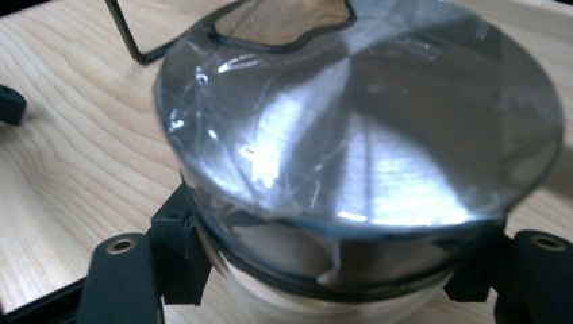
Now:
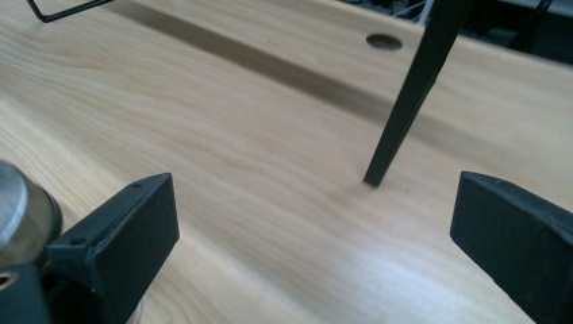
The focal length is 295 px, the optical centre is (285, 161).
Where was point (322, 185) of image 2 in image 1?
out of view
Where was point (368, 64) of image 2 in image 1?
out of view
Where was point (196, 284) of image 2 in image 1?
out of view
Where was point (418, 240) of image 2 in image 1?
out of view
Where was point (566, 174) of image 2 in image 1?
out of view
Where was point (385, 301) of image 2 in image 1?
out of view
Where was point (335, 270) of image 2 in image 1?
out of view
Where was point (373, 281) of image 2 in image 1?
out of view
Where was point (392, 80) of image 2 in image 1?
out of view
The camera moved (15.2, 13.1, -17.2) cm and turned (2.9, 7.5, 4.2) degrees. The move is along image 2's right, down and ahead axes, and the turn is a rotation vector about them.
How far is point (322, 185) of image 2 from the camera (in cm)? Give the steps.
In image 1: out of view, so can't triangulate
Depth ≈ 23.8 cm
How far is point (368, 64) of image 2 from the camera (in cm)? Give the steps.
In image 1: out of view, so can't triangulate
Depth ≈ 35.4 cm
